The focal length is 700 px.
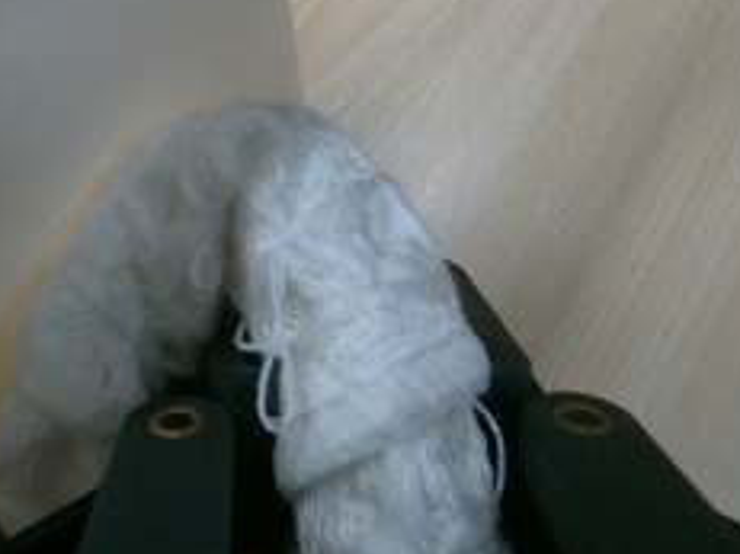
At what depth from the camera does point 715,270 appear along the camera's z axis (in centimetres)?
15.9

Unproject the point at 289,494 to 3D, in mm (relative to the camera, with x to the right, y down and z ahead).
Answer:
(-8, 23, 72)

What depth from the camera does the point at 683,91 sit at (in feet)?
0.581

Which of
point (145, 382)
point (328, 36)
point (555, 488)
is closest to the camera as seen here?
point (555, 488)

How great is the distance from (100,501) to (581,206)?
135 millimetres

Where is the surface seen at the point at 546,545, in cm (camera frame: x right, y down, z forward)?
(1.6, 2.5, 6.8)

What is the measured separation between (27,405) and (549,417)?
0.063 m

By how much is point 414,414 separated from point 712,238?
0.117m

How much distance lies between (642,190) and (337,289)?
0.115 metres

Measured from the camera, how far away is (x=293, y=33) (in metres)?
0.191

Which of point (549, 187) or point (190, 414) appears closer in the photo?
point (190, 414)

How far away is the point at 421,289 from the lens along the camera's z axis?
0.078 m

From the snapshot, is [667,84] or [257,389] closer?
[257,389]

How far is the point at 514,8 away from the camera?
0.628 feet

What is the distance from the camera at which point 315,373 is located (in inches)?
2.86

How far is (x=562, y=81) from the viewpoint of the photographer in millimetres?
181

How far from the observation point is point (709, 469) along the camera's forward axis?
0.473 ft

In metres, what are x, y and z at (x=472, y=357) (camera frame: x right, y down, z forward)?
(0.011, 0.009, 0.077)

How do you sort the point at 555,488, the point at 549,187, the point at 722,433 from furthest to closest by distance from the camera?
the point at 549,187, the point at 722,433, the point at 555,488

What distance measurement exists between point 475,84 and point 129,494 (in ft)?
0.488

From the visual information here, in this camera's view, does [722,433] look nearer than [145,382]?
No

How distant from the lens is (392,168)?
17.5cm

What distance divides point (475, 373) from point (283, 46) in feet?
0.437
